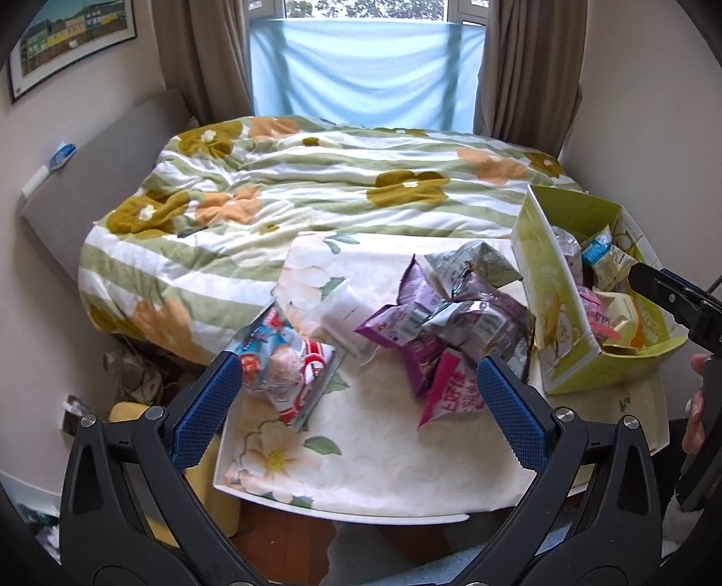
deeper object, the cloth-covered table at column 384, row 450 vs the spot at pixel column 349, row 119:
the spot at pixel column 349, row 119
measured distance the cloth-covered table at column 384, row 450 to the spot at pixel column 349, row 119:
1.58 m
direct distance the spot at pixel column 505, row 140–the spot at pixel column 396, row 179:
0.87 m
